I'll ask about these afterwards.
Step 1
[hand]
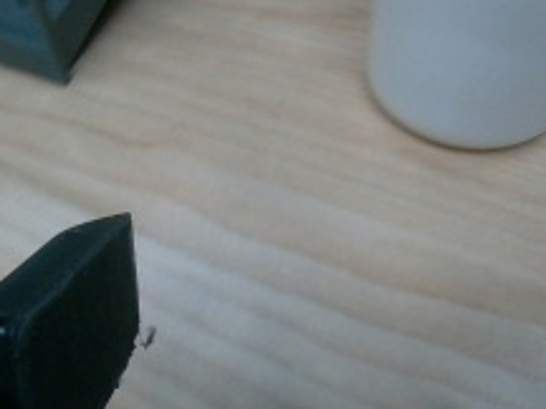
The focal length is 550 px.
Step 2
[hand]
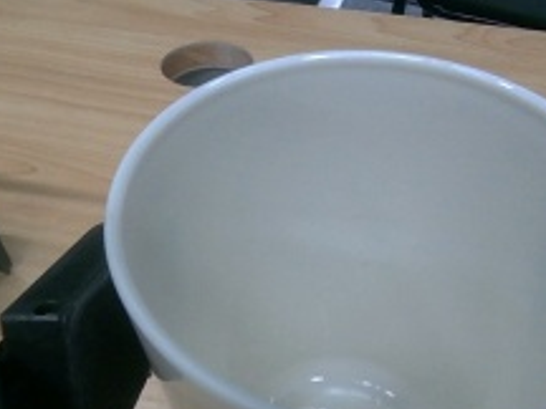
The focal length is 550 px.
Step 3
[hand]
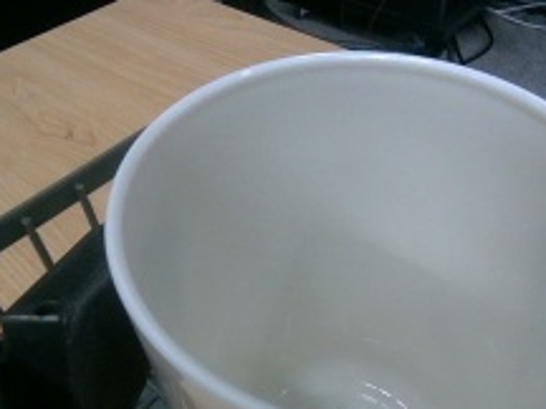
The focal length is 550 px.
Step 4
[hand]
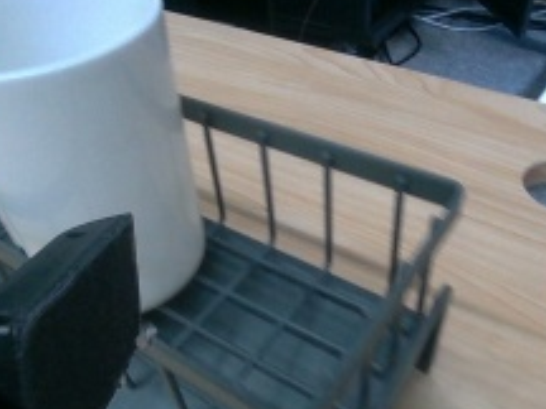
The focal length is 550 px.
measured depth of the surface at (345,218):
12 inches
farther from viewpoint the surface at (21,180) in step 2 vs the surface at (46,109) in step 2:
the surface at (46,109) in step 2
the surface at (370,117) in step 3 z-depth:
4 inches
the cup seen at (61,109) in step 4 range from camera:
6 inches
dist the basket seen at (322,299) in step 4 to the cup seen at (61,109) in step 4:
5 inches
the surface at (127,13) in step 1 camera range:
8 inches
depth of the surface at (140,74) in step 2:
12 inches
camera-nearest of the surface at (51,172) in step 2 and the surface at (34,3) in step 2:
the surface at (51,172) in step 2
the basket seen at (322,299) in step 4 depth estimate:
8 inches
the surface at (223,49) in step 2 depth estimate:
13 inches
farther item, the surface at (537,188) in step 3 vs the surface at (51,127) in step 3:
the surface at (51,127) in step 3
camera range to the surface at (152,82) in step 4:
6 inches
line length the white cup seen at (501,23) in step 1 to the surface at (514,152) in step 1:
2 inches
